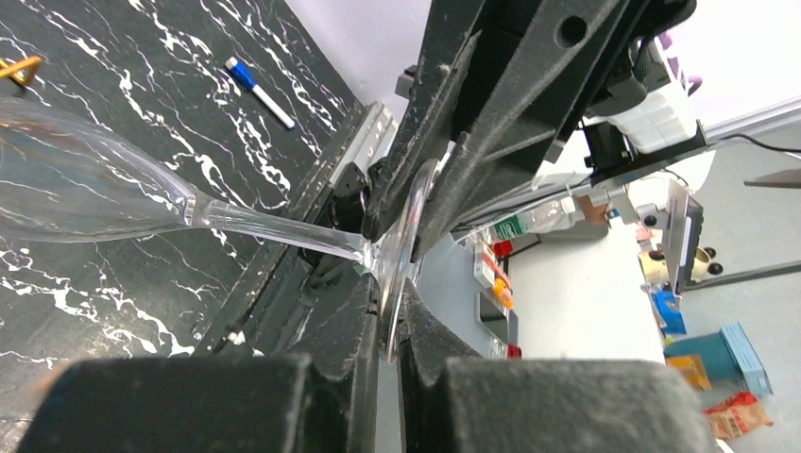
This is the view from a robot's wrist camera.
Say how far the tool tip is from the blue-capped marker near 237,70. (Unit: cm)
43.7 centimetres
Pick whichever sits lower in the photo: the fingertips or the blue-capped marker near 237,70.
the fingertips
